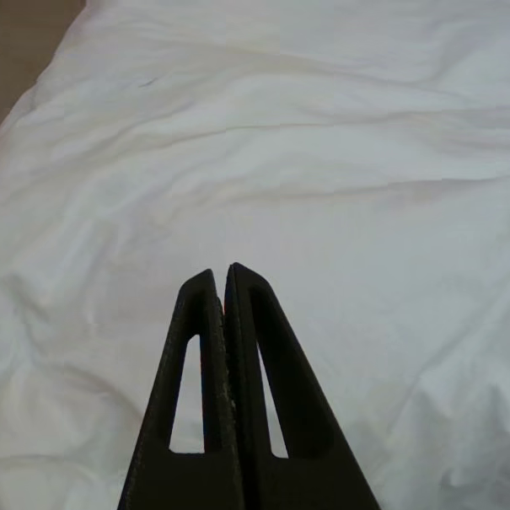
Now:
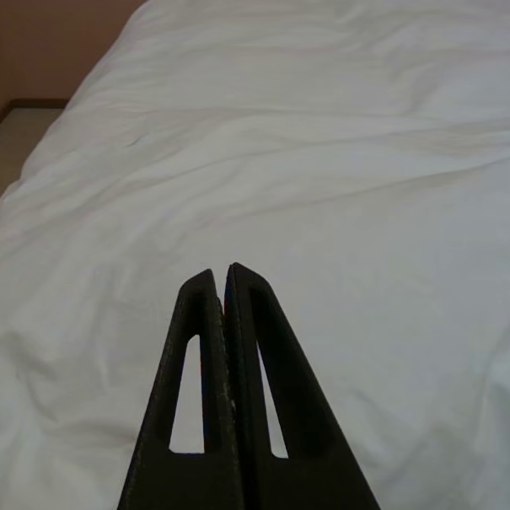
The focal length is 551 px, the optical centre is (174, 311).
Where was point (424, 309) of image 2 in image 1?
[376, 320]
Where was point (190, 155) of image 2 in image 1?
[201, 113]
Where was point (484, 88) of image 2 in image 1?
out of view
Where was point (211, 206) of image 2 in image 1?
[211, 181]
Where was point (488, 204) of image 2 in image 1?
[462, 225]
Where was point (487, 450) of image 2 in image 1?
[398, 444]
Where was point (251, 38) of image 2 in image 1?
out of view
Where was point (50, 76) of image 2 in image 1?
out of view
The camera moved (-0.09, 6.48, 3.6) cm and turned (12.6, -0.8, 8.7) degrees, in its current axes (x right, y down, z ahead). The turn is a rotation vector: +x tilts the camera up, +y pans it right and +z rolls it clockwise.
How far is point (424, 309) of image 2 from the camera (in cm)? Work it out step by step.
In image 1: (376, 320)
Lens distortion: small
Corrected for the turn = (376, 320) rotated by (-12.6, 0.8, -8.7) degrees = (398, 411)
Disparity in y = 411 − 309 = 102 px
Pixels from centre = 411 − 311 = 100 px
Depth = (focal length × move down − pixels from centre × move ahead) ÷ disparity = (551 × 6.48 − 100 × 3.6) ÷ 102 = (3570.48 − 360) ÷ 102 = 3210.48 ÷ 102 = 31.5 cm
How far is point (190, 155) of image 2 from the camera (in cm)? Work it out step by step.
In image 1: (201, 113)
Lens distortion: small
Corrected for the turn = (201, 113) rotated by (-12.6, 0.8, -8.7) degrees = (187, 239)
Disparity in y = 239 − 155 = 84 px
Pixels from centre = 239 − 311 = -72 px
Depth = (focal length × move down − pixels from centre × move ahead) ÷ disparity = (551 × 6.48 − (-72) × 3.6) ÷ 84 = (3570.48 − (-259.2)) ÷ 84 = 3829.68 ÷ 84 = 45.6 cm
